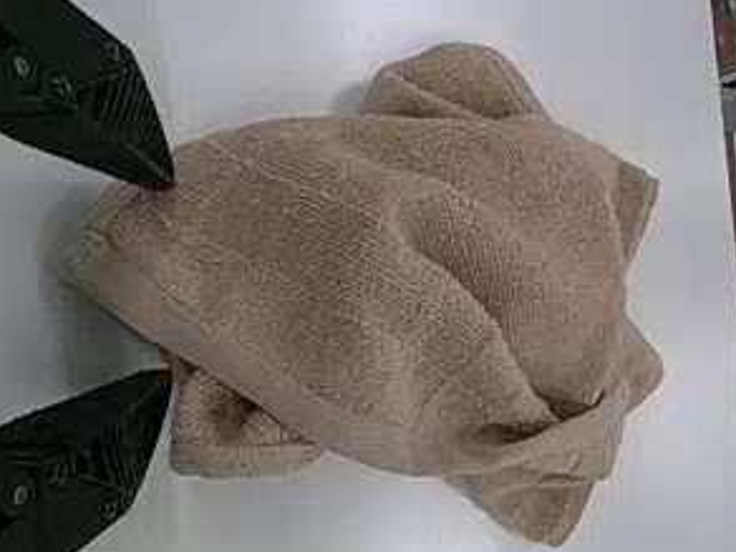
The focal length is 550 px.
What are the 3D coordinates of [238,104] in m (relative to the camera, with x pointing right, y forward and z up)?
(-0.056, 0.235, 0.074)

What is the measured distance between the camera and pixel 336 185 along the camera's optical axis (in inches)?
6.91

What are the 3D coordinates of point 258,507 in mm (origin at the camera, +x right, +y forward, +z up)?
(-45, 223, -95)

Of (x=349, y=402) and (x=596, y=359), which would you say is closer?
(x=349, y=402)

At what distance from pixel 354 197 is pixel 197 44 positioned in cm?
11.1

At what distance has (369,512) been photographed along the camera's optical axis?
25.4 centimetres

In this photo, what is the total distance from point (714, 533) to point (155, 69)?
1.763 ft

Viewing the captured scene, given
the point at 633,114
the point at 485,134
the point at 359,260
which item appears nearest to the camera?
the point at 359,260

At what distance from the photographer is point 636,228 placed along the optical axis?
32.4cm

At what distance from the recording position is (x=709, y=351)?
466mm

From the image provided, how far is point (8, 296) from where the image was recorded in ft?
0.586

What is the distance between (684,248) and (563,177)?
298mm

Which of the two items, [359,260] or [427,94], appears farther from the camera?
[427,94]

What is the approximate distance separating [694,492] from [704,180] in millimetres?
269

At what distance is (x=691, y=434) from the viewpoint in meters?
0.440

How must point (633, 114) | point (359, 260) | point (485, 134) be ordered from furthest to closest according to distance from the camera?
point (633, 114) → point (485, 134) → point (359, 260)

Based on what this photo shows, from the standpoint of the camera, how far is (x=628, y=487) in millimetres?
382

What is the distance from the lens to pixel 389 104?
9.61 inches

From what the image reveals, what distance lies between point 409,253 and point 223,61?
0.128 meters

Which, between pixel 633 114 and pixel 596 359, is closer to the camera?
pixel 596 359

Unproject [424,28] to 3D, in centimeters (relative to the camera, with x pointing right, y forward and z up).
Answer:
(3.1, 30.1, 13.6)

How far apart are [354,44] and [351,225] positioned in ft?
0.472

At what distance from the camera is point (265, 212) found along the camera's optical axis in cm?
17.7
